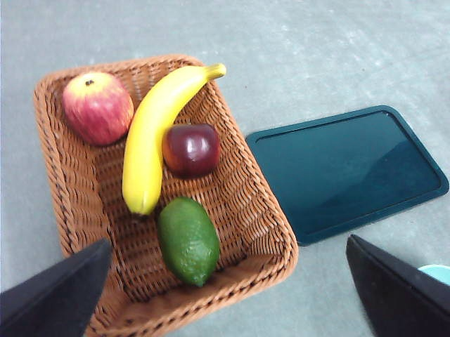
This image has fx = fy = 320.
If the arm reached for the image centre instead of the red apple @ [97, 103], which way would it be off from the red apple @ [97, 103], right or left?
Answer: right
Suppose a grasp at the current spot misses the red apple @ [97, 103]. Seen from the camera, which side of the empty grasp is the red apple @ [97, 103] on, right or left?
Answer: left
